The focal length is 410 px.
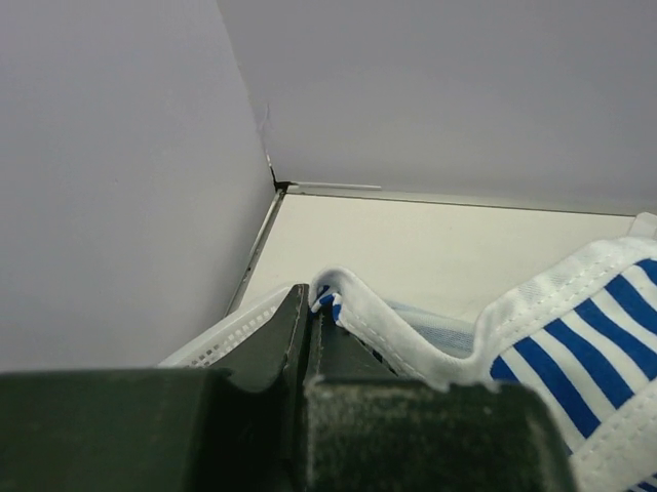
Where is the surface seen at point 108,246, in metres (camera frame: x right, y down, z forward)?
(-0.226, -0.004, 0.416)

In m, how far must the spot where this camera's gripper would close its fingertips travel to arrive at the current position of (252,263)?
0.56

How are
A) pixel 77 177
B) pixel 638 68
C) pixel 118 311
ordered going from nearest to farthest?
pixel 77 177 < pixel 118 311 < pixel 638 68

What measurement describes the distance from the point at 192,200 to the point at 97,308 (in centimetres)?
19.8

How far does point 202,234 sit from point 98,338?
21.4cm

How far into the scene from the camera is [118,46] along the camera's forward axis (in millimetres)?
402

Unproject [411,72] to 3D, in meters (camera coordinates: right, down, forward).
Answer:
(0.122, -0.258, 0.579)

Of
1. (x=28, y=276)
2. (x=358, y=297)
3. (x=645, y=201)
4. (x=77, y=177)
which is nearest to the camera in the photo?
(x=358, y=297)

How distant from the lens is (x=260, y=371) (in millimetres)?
74

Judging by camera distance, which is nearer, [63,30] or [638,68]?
[63,30]

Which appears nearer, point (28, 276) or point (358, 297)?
point (358, 297)

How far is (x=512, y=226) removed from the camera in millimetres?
658

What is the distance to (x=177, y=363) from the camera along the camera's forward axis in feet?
1.54

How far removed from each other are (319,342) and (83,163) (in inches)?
14.92

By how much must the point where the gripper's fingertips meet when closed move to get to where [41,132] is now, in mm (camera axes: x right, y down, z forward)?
(-234, -116, 185)

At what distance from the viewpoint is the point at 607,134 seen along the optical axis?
0.58 m

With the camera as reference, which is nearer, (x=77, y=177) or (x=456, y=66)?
(x=77, y=177)

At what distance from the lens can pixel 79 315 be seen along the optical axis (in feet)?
1.28

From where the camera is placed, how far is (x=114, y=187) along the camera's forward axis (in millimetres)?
417

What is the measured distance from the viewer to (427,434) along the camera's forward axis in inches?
1.21

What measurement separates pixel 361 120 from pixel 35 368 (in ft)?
1.79

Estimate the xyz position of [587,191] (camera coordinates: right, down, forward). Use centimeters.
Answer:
(43.7, -10.0, 66.7)

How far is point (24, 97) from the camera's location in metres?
0.32

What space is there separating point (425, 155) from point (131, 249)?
483mm

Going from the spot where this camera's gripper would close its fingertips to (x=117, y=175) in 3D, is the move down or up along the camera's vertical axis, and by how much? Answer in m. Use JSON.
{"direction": "up", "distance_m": 0.095}

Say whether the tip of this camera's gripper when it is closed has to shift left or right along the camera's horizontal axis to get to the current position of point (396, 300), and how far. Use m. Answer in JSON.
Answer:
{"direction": "right", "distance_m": 0.110}

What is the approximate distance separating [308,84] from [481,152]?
30.1cm
